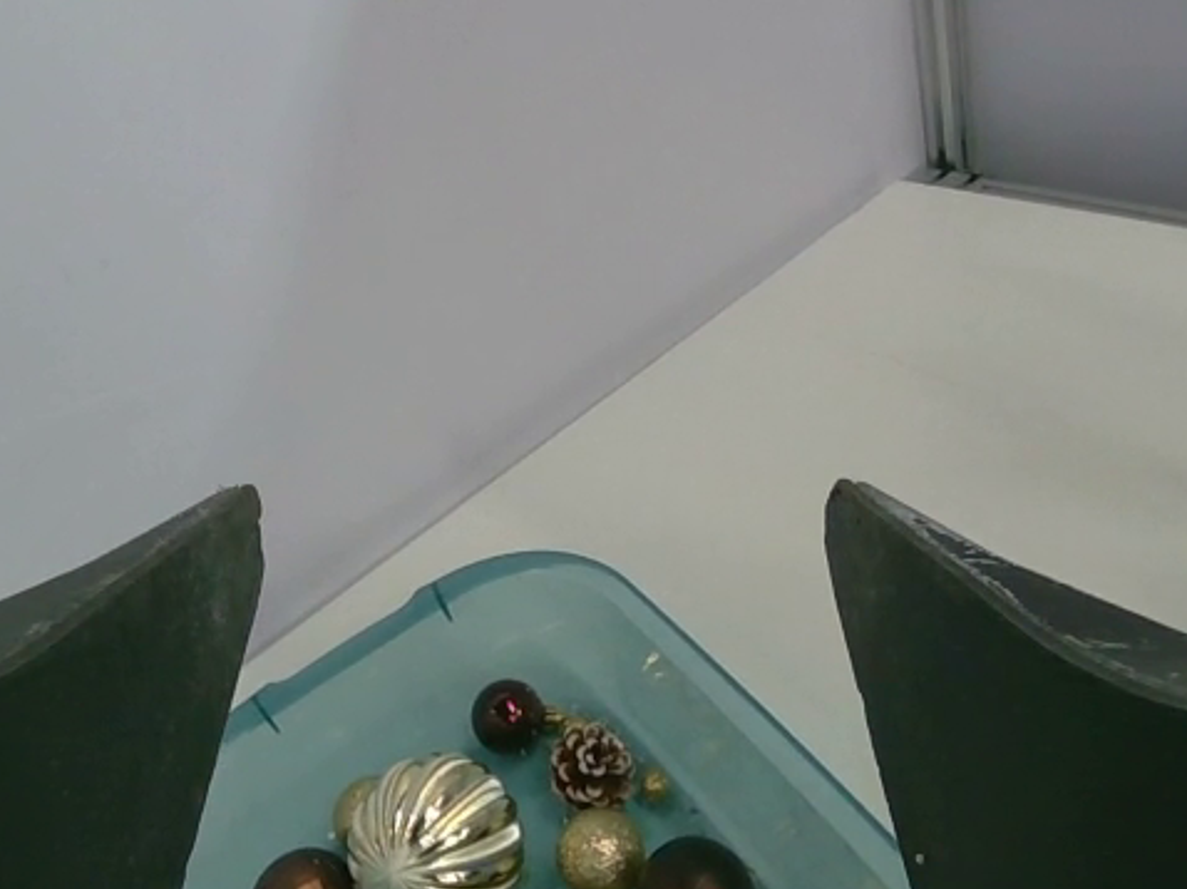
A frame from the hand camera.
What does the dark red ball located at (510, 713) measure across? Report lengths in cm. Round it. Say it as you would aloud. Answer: Four centimetres.
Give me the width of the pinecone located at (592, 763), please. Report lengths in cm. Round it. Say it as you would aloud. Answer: Four centimetres.
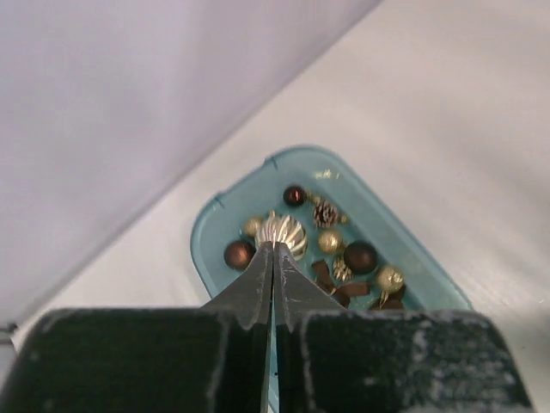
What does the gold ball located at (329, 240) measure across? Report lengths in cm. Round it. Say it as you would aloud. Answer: Three centimetres.
